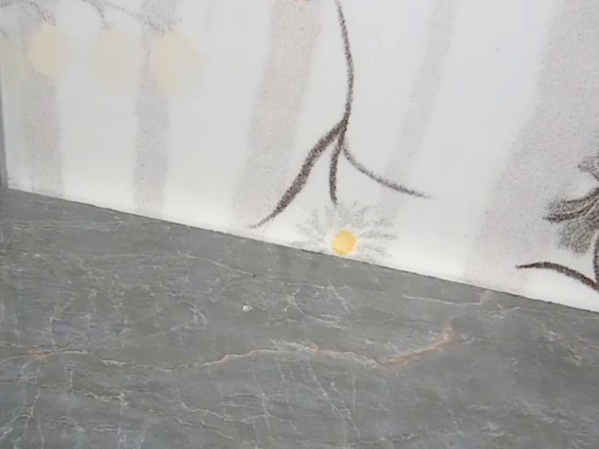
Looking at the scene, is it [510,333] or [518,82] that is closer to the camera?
[510,333]

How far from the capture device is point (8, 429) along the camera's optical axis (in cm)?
25.2

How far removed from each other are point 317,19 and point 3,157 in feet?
0.934

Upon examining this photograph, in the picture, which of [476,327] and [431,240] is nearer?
[476,327]

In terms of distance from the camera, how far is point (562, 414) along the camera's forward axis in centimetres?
35.6

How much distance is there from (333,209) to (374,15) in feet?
0.449

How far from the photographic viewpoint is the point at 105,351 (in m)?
0.315

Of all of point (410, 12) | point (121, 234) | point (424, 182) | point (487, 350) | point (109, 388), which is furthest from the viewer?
point (424, 182)

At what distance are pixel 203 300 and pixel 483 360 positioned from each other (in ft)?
0.587

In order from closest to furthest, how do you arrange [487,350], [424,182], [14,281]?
[14,281], [487,350], [424,182]

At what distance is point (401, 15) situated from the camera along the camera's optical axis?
1.518ft

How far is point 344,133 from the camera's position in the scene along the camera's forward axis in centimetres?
49.0

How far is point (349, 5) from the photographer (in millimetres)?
461

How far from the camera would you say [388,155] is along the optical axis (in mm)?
494

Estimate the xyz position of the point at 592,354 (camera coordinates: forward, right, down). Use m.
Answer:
(0.419, 0.188, 0.083)

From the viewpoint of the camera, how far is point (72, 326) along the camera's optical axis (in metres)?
0.327

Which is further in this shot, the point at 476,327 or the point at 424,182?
the point at 424,182

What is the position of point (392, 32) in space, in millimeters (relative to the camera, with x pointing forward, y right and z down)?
(466, 62, -126)

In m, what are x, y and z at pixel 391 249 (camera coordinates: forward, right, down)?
(0.513, 0.073, 0.023)

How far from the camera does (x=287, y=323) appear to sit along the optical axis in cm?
37.6

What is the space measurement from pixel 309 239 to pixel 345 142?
8.0 cm

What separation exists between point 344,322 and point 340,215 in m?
0.133

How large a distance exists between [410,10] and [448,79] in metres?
0.054
